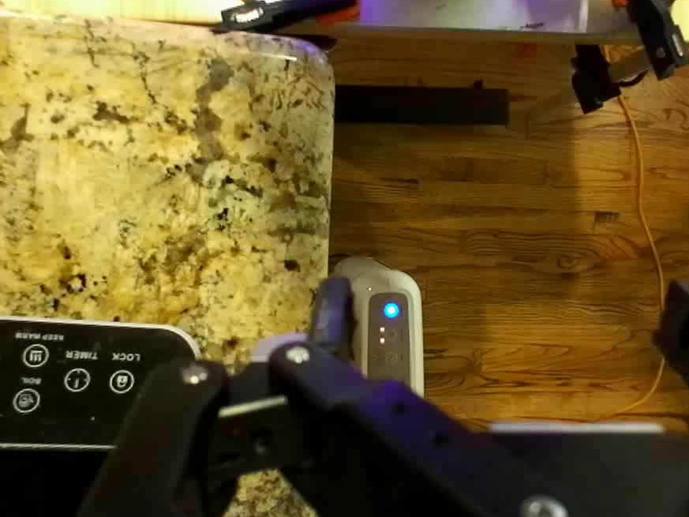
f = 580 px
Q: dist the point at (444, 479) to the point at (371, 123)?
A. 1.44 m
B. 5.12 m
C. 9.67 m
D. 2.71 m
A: A.
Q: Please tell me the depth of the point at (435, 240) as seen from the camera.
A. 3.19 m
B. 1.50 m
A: B.
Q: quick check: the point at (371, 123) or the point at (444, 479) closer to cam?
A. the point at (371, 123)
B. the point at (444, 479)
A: B.
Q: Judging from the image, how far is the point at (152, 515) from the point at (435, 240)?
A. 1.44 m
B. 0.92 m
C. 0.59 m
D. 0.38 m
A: A.
